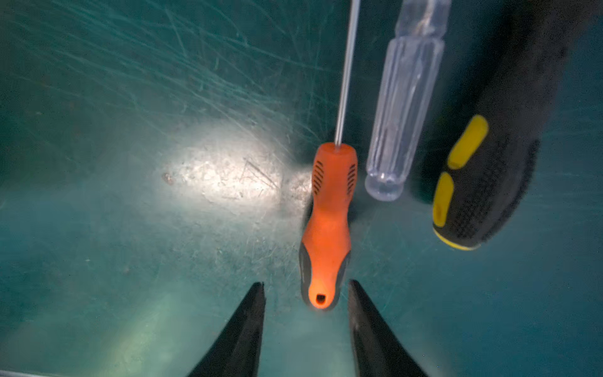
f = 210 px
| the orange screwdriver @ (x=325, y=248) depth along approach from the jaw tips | 1.1 cm |
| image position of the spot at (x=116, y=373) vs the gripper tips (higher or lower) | Lower |
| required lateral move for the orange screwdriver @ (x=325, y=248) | Right |
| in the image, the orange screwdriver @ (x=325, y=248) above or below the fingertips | Above |
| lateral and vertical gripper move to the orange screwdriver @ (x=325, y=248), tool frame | 1.1 cm to the right; 2.1 cm up |
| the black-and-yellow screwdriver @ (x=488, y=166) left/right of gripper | Right |
